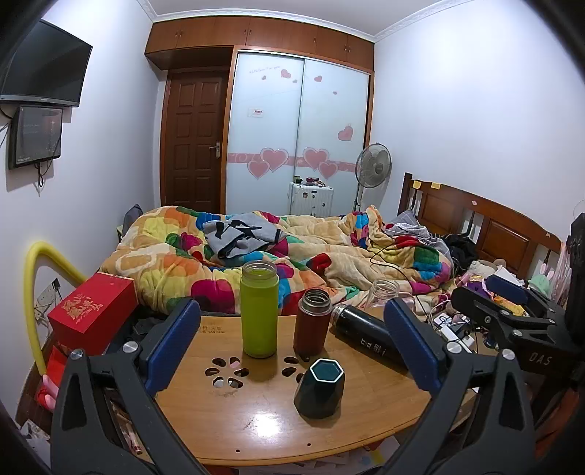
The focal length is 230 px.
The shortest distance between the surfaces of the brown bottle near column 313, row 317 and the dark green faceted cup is 8 centimetres.
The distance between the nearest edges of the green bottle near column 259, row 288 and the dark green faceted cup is 10 centimetres.
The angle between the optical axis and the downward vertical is 70°.
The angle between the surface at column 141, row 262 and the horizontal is 10°.
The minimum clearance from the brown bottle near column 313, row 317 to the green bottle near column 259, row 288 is 3 centimetres.
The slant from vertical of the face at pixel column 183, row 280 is 56°.
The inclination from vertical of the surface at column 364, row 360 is 90°.
